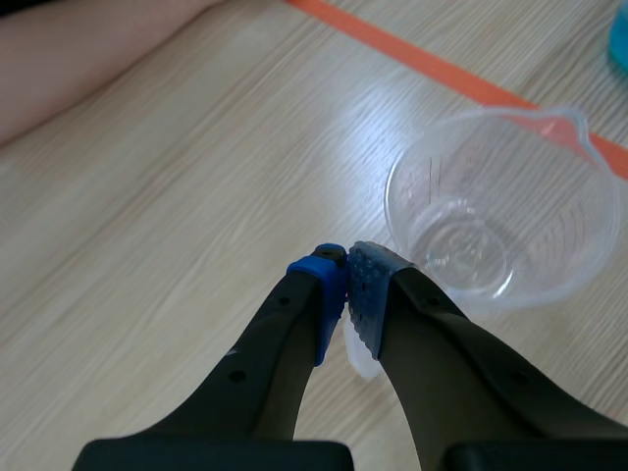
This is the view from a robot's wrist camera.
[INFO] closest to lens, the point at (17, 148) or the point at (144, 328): point at (144, 328)
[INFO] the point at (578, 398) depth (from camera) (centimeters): 20.4
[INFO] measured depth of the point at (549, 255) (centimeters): 23.3
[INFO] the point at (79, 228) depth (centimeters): 32.7
